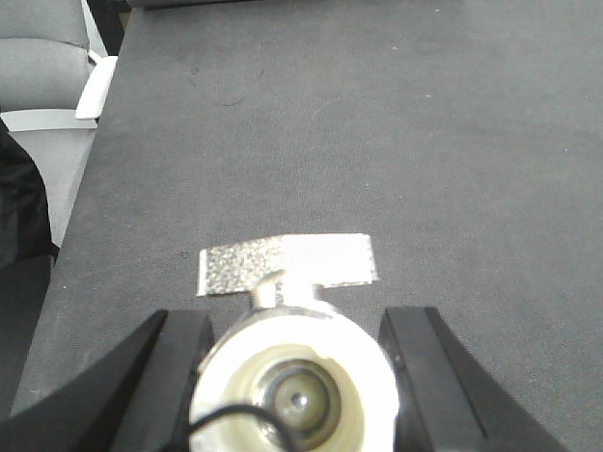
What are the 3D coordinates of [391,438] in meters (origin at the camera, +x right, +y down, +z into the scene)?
(0.017, 0.040, 0.093)

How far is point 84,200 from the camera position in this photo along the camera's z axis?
0.54m

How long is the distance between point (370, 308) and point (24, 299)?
421mm

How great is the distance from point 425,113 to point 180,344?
569mm

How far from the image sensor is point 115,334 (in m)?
0.43

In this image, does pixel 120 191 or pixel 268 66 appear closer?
pixel 120 191

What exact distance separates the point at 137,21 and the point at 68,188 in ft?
1.33

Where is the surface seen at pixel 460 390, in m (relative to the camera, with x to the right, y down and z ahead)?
(0.028, 0.029, 0.085)

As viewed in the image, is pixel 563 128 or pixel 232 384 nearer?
pixel 232 384

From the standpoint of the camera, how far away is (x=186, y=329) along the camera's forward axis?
0.10 m

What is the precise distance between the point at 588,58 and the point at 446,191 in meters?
0.34

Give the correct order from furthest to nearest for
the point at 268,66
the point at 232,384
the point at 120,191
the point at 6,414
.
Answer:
the point at 268,66 > the point at 120,191 > the point at 6,414 > the point at 232,384

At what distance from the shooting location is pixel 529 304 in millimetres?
440

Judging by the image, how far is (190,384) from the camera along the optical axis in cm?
9.0

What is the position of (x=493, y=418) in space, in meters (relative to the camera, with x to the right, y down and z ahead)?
(0.031, 0.031, 0.079)

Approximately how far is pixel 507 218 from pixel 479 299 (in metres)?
0.11

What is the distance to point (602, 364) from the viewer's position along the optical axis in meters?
0.41

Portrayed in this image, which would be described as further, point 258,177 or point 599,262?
point 258,177

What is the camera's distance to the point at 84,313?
1.473ft

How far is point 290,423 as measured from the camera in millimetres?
102

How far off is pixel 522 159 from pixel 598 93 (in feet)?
0.58

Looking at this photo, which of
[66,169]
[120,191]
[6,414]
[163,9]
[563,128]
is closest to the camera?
[6,414]

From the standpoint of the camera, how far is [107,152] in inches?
23.10
